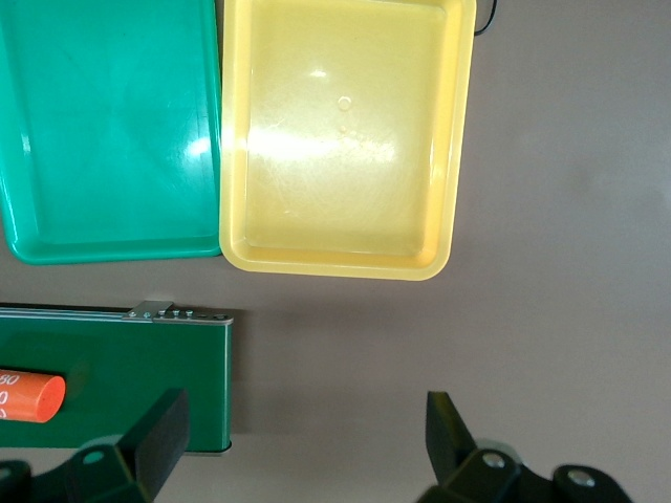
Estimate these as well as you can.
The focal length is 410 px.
[request] To line the hand up with the green tray located at 110,93, how far left or right, and how far up or down?
[a] right: 9.5 inches and down: 8.0 inches
[b] right: 9.5 inches and up: 8.0 inches
[c] left: 9.5 inches and up: 8.0 inches
[d] left: 9.5 inches and down: 8.0 inches
[reply] c
[request] Find how much the yellow tray located at 346,89 is above or below the end effector axis, per the wrist camera.
[a] down: 8.3 inches
[b] up: 8.3 inches
[reply] b
[request] Is the yellow tray located at 346,89 located on the left relative to the gripper in this image?
[a] No
[b] Yes
[reply] a
